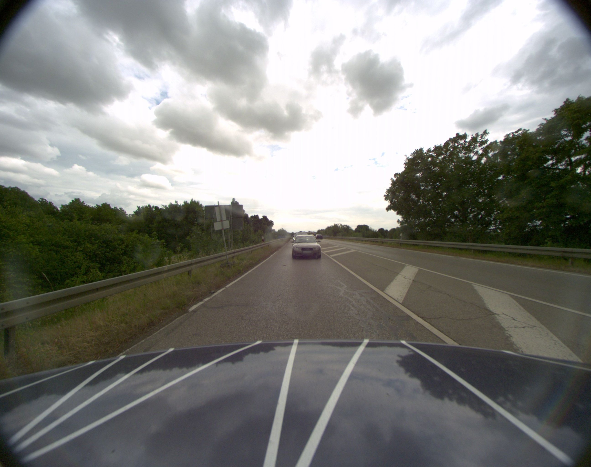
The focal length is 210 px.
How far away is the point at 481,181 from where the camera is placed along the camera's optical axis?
59.7ft

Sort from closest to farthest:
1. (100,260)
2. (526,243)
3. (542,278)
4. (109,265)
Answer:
1. (542,278)
2. (526,243)
3. (100,260)
4. (109,265)

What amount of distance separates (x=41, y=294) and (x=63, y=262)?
1870 millimetres

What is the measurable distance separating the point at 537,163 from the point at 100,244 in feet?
88.2

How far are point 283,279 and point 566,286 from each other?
8010 mm

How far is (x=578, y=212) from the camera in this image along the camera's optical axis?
971 centimetres

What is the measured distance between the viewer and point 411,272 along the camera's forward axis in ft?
25.9

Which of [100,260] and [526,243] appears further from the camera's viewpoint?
[100,260]

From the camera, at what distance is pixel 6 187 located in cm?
2894

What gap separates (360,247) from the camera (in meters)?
21.5

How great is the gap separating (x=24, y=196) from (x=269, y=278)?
43.7m

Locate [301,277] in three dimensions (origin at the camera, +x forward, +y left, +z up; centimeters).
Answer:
(768, -17, -155)

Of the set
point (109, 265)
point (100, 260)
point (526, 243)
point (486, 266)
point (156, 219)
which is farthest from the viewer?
point (156, 219)

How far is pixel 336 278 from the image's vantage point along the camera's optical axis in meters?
7.48

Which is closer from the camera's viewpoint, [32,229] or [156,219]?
[32,229]

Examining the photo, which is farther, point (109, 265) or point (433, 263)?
point (109, 265)

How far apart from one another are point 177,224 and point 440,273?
35.9 metres

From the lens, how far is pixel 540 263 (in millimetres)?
8660

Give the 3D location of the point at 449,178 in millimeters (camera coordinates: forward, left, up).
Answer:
(17704, -13085, 4847)

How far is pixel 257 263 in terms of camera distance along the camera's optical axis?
433 inches

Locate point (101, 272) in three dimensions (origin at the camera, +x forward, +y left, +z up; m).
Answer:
(14.15, 13.32, -2.47)

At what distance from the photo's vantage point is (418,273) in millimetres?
7862

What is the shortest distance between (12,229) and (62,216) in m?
40.2
